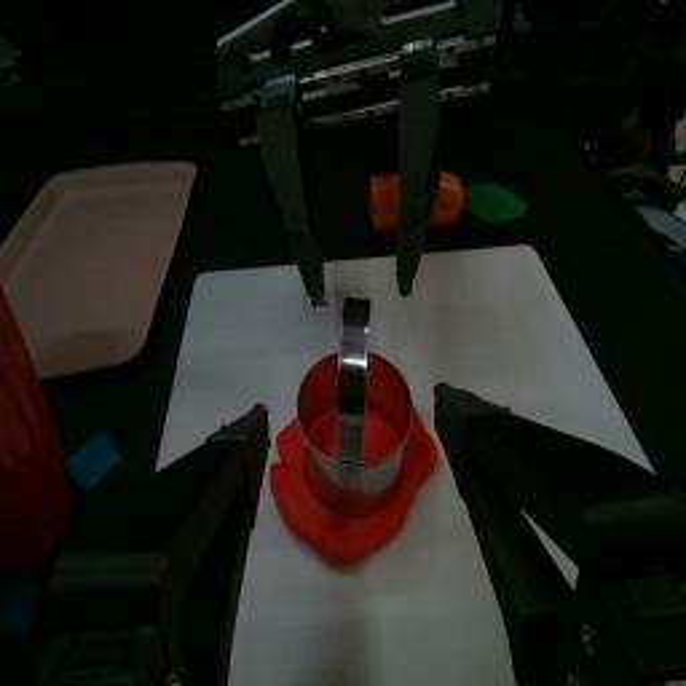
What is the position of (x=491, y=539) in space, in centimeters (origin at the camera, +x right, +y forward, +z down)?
(4.0, 11.2, 3.9)

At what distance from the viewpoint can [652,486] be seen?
0.250ft

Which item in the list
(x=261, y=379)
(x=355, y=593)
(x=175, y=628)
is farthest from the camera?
(x=261, y=379)

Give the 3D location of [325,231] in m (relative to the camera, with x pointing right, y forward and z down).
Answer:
(-0.014, 0.350, -0.070)

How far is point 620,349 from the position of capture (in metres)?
0.264

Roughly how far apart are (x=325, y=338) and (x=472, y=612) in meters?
0.150

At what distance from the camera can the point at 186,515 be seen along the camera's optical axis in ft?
0.264

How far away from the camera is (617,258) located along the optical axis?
0.315m

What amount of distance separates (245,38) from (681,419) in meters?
0.281

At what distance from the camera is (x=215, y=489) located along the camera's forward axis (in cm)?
9.5

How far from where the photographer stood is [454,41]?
7.45 inches

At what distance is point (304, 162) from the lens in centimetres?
22.1

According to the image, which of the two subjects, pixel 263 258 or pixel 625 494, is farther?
pixel 263 258

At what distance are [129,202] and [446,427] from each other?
0.371 m

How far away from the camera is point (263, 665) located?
174 mm

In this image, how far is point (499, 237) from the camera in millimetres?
335

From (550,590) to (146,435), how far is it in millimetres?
218

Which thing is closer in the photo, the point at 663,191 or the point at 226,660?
the point at 226,660

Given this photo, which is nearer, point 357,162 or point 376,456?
point 376,456

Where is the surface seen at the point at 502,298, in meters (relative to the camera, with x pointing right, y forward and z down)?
(0.112, 0.293, -0.024)

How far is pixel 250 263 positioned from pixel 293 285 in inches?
1.70

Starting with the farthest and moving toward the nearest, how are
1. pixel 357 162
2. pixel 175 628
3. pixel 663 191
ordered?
pixel 663 191
pixel 357 162
pixel 175 628

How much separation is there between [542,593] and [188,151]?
45.2cm
